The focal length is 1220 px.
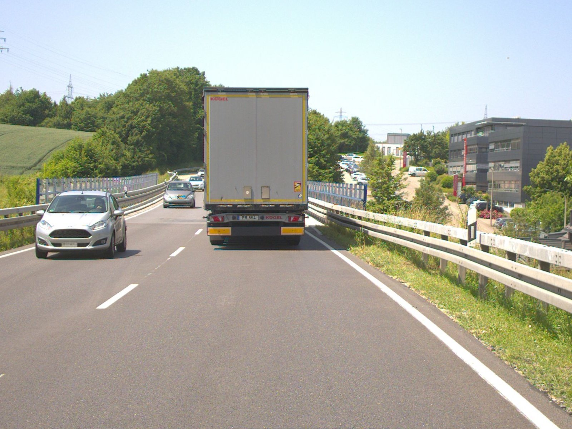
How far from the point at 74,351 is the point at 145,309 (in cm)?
393

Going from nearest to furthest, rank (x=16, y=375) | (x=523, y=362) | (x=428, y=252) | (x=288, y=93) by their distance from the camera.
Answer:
(x=16, y=375), (x=523, y=362), (x=428, y=252), (x=288, y=93)

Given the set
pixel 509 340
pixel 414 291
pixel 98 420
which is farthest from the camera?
pixel 414 291

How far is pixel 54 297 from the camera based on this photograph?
17443mm

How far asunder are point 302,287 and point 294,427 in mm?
11064

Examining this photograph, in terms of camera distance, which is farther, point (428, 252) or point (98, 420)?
point (428, 252)

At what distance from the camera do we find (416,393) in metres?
9.24

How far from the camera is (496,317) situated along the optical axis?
50.3 ft

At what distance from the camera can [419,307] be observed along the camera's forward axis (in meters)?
15.9

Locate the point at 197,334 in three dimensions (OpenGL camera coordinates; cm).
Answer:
(-93, -125, -1290)

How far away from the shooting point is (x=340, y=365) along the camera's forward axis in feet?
34.9

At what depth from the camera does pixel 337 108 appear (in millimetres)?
29362

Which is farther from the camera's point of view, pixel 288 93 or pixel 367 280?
pixel 288 93

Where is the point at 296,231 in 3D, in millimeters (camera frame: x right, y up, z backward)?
(259, -403, -29523)

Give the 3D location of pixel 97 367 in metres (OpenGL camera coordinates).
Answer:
(-1.62, -1.30, -10.53)

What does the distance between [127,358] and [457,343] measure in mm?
3420

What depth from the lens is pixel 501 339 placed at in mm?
12582

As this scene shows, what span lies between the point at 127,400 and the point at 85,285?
10.4 m

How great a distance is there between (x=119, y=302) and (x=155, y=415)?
841 centimetres

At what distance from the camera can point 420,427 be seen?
788 cm

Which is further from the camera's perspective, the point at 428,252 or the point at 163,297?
the point at 428,252

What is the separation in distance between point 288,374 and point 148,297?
7.64 m

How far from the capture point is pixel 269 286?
19.4 metres
